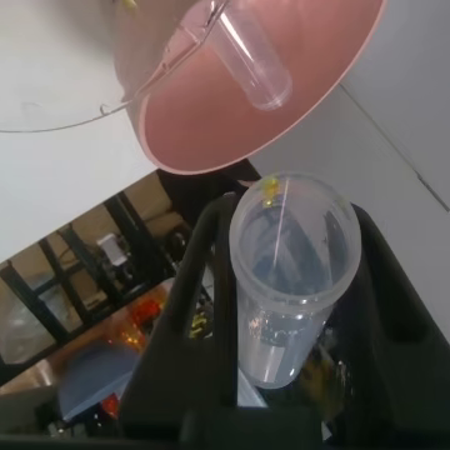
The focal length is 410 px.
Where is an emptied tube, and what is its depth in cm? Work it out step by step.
Position in the image: (240, 43)
Edges: (229, 72), (270, 43)
Apparent size = √((270 − 229)² + (72 − 43)²) = 50 px
Actual size ≈ 3.1 cm
Depth = focal length × actual size ÷ apparent size = 410 × 3.1 ÷ 50 = 25.4 cm
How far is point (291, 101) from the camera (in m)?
0.273
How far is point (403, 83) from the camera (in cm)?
33.7
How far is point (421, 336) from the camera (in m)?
0.077
